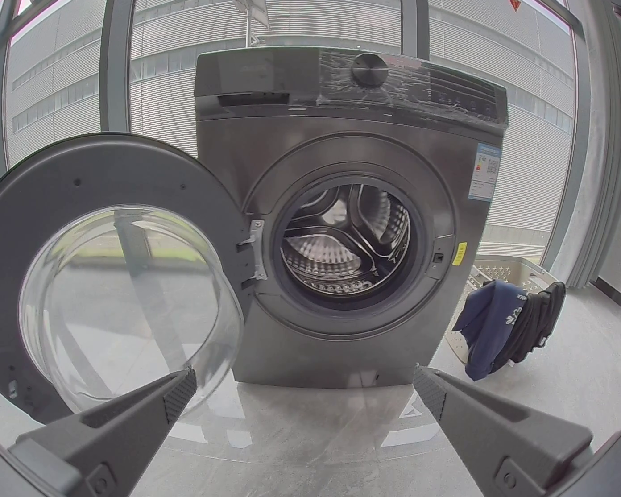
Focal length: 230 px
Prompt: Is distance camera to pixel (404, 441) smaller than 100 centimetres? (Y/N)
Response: Y

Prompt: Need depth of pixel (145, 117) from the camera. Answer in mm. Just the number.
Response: 969

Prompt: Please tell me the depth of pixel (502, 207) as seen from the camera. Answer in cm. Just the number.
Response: 126.7

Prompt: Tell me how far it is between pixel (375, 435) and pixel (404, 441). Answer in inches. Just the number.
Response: 3.3

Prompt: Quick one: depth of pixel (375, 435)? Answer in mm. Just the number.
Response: 515

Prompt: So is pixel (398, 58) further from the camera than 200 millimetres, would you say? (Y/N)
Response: Y

